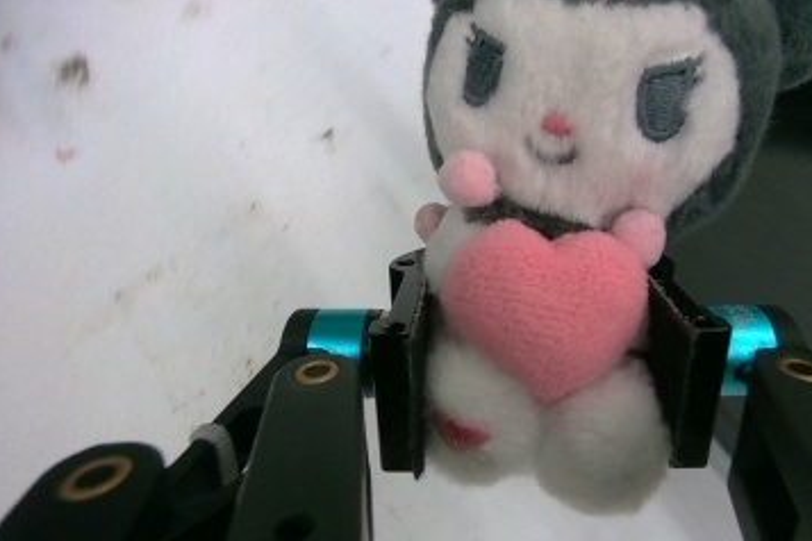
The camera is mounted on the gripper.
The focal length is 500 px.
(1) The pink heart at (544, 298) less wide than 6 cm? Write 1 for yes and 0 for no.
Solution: 1
